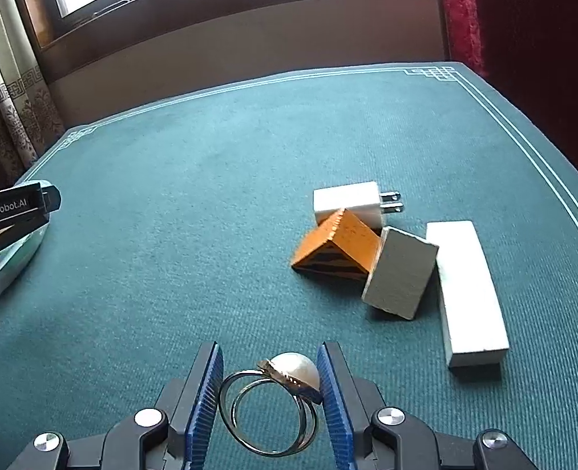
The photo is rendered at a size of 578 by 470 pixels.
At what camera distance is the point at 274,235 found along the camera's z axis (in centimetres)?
24.4

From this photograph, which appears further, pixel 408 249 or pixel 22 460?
pixel 408 249

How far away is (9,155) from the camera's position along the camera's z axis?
0.751 meters

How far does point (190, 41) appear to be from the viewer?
2.329 feet

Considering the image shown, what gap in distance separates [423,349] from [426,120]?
10.47 inches

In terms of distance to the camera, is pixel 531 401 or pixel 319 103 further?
pixel 319 103

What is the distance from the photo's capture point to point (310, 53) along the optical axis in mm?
711

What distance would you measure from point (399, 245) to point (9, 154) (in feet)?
3.460

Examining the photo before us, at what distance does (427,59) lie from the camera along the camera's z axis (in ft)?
2.216

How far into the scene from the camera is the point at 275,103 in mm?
439

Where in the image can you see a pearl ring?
[270,405]

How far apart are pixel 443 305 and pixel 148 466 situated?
0.497 ft

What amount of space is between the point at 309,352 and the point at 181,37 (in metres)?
0.794

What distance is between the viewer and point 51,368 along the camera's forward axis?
184 millimetres

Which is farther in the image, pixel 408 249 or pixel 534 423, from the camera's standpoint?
pixel 408 249

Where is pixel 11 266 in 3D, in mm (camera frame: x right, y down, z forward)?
(-256, 25, 249)

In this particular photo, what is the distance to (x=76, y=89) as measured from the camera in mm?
787

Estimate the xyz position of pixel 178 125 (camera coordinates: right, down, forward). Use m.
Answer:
(-0.151, -0.153, 0.454)
